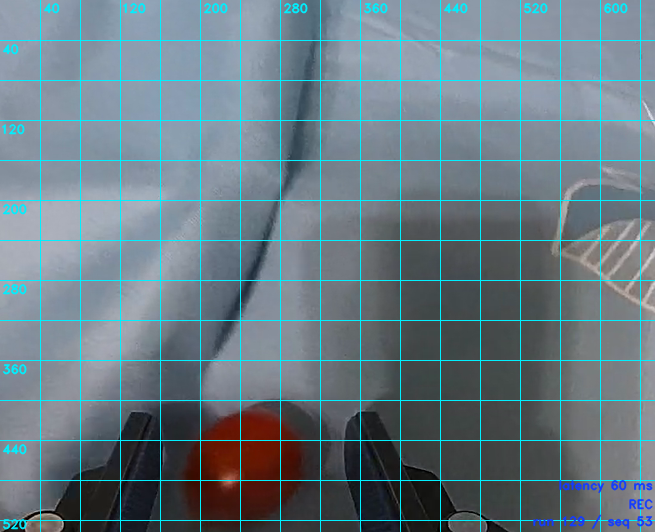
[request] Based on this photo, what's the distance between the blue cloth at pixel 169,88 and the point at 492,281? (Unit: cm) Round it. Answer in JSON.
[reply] {"result_cm": 12}
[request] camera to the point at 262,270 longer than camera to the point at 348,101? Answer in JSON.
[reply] {"result": false}
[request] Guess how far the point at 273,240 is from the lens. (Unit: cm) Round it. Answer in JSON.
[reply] {"result_cm": 13}
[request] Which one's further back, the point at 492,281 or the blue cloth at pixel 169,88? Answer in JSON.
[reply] {"result": "blue cloth at pixel 169,88"}
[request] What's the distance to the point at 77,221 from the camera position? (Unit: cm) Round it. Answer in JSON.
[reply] {"result_cm": 13}
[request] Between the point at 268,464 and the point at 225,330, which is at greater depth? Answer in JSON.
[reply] {"result": "point at 225,330"}
